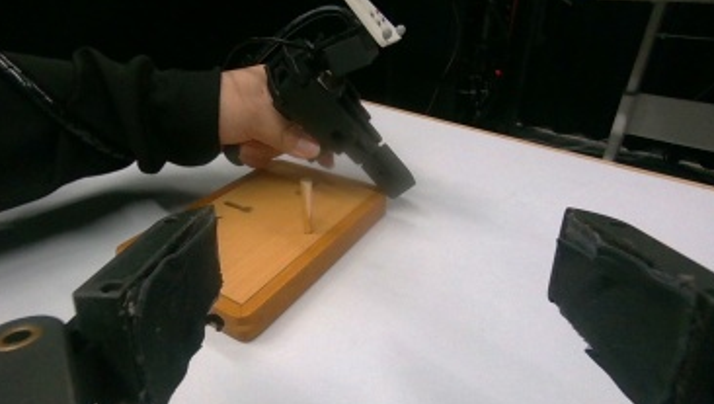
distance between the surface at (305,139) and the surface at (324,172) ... 0.090 meters
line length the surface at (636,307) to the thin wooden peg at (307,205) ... 0.235 meters
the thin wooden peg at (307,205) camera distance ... 0.294 meters
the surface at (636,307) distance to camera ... 0.075 meters
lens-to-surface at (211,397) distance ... 0.204 meters
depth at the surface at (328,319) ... 0.251 meters
